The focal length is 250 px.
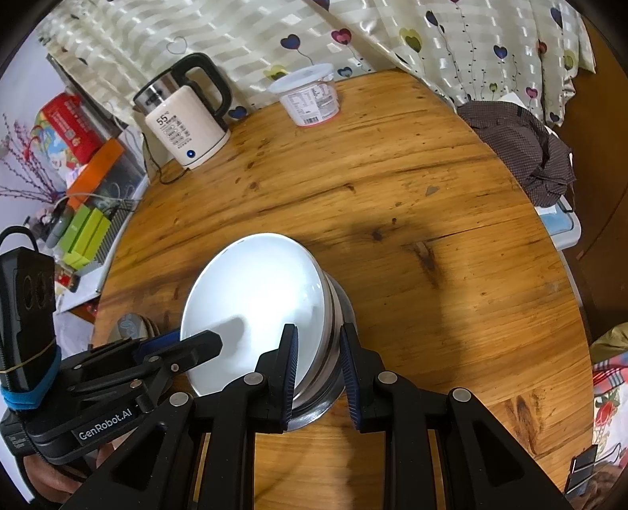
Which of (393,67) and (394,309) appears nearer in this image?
(394,309)

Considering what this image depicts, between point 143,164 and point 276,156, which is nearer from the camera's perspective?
point 276,156

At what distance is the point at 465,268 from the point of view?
17.1 centimetres

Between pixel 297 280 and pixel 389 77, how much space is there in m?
0.519

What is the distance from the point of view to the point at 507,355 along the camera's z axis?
124 millimetres

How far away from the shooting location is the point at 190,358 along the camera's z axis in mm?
123

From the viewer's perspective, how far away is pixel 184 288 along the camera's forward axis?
0.285m

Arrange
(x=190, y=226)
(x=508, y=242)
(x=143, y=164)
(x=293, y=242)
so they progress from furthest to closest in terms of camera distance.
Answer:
(x=143, y=164) > (x=190, y=226) > (x=508, y=242) > (x=293, y=242)

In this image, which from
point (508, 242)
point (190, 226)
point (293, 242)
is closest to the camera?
point (293, 242)

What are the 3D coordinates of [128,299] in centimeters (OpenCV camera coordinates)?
(-32.7, 7.4, 33.7)

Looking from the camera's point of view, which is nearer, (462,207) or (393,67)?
(462,207)

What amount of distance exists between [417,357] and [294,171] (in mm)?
271

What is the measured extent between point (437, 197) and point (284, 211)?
0.170 meters

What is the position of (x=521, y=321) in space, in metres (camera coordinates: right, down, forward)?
(0.157, 0.048, 0.130)

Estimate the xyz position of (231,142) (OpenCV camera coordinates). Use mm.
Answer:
(-184, -254, 486)

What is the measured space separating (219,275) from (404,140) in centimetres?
27.1

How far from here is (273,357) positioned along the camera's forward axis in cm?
9.1

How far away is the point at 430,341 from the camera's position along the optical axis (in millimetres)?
155

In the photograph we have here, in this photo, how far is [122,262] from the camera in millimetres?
423

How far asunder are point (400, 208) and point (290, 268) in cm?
13.3

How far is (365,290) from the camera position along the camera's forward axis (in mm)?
197

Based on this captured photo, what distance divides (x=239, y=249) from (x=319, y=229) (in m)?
0.104

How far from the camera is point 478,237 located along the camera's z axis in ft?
0.586
